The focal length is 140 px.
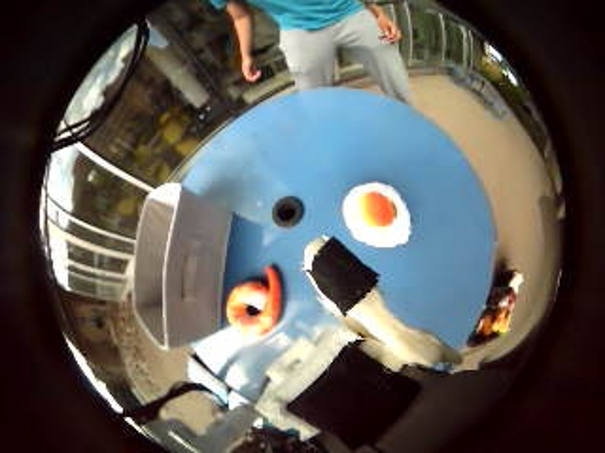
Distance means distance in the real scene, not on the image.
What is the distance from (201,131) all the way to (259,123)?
267.4cm

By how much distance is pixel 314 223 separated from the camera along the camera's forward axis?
0.294m

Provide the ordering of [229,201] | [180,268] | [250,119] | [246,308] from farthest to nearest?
[250,119], [229,201], [246,308], [180,268]

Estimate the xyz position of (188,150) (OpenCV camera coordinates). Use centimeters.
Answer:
(-184.9, -120.1, 175.8)

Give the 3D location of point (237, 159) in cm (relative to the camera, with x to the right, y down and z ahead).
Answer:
(-21.2, -21.1, 42.0)

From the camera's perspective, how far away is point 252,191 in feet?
1.189

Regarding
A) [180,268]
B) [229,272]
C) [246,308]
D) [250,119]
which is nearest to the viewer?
[180,268]

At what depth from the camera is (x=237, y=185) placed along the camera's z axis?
385 mm

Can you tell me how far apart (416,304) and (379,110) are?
51.1 cm

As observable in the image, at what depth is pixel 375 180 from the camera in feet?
0.920

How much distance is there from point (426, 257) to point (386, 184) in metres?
0.171

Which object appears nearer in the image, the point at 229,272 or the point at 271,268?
the point at 271,268

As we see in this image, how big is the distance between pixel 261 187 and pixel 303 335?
35.3 centimetres

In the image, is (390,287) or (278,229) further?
(278,229)

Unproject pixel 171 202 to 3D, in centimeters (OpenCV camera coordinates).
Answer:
(-38.4, -6.1, 32.3)

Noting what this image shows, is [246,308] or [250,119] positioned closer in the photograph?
[246,308]

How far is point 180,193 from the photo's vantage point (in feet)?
0.681

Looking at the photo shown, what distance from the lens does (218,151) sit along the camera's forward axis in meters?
0.472

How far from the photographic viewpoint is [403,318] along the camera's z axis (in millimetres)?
200

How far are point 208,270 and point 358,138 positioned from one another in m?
0.478

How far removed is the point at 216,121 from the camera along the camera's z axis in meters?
1.904

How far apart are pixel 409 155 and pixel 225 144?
605mm

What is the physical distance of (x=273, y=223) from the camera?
321 millimetres
